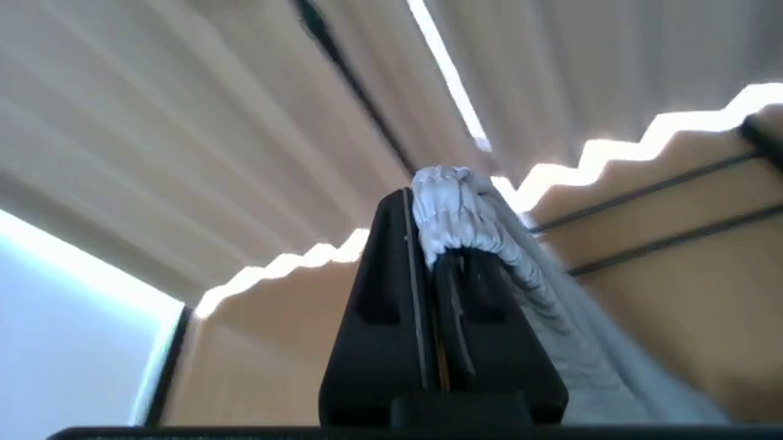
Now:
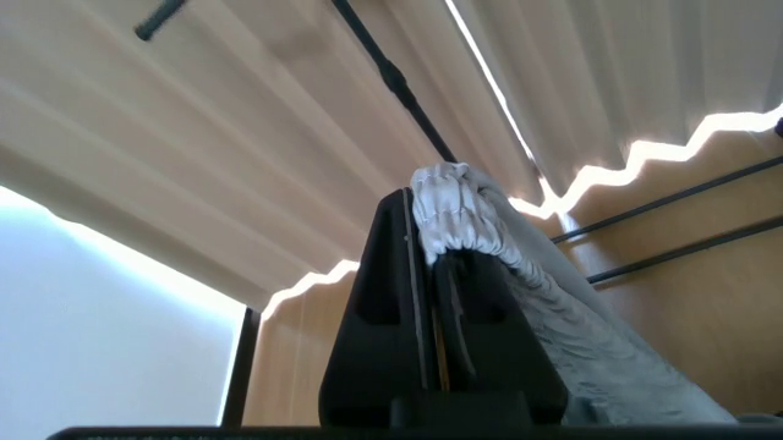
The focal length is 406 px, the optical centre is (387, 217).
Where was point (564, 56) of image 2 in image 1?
[520, 34]
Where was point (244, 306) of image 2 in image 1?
[181, 303]
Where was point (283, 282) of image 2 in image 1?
[218, 278]
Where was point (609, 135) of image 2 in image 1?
[567, 132]
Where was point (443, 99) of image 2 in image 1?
[391, 76]
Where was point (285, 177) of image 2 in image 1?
[218, 157]
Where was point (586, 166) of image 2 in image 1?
[540, 163]
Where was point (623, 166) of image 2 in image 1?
[577, 164]
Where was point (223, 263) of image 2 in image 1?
[154, 254]
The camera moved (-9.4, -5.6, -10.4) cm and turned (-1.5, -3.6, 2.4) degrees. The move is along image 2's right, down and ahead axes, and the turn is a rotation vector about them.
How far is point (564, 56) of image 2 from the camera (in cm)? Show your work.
In image 1: (520, 34)
Lens distortion: small
With the camera's turn undone = (520, 34) rotated by (1.5, 3.6, -2.4) degrees = (542, 11)
Shift in y = 11 − 56 = -45 px
Pixels from centre = 11 − 217 = -206 px
Depth = (focal length × move down − pixels from centre × move ahead) / shift = (406 × (-5.6) − (-206) × (-10.4)) / (-45) = (-2273.6 − 2142.4) / (-45) = -4416 / (-45) = 98.1 cm
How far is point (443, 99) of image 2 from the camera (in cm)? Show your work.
In image 1: (391, 76)
Lens distortion: small
With the camera's turn undone = (391, 76) rotated by (1.5, 3.6, -2.4) degrees = (411, 63)
Shift in y = 63 − 99 = -36 px
Pixels from centre = 63 − 217 = -154 px
Depth = (focal length × move down − pixels from centre × move ahead) / shift = (406 × (-5.6) − (-154) × (-10.4)) / (-36) = (-2273.6 − 1601.6) / (-36) = -3875.2 / (-36) = 107.6 cm
